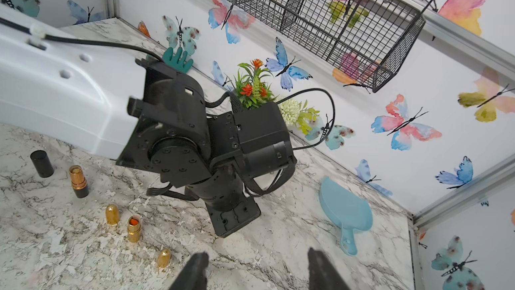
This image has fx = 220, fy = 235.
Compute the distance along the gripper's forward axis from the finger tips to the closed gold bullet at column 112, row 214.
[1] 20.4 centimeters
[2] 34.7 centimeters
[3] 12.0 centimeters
1
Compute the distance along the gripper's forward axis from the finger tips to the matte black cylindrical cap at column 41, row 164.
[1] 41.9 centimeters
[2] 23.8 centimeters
2
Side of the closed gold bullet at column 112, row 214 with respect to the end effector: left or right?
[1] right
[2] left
2
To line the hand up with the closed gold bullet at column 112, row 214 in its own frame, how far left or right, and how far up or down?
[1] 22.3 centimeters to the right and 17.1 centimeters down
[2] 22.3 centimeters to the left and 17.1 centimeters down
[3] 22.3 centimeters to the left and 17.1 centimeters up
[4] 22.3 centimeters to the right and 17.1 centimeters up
2
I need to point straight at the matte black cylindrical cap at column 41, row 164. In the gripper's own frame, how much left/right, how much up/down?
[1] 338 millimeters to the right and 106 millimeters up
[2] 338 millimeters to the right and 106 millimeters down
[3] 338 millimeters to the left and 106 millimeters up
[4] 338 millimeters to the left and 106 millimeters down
4
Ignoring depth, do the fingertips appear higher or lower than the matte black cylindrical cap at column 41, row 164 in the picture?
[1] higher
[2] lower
2
